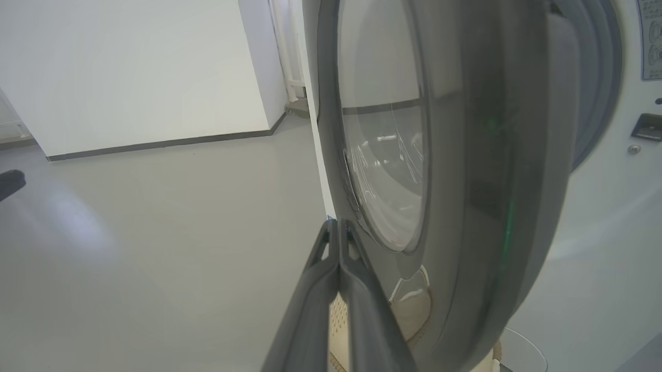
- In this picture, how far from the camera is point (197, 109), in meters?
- ~1.454 meters
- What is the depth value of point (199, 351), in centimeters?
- ~52.4 centimeters
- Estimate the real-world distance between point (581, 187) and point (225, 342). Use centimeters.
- ~65.4 centimeters
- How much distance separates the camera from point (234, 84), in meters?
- ~1.404 meters
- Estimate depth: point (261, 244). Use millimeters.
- ~787 millimeters
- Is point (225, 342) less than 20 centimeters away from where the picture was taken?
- nope
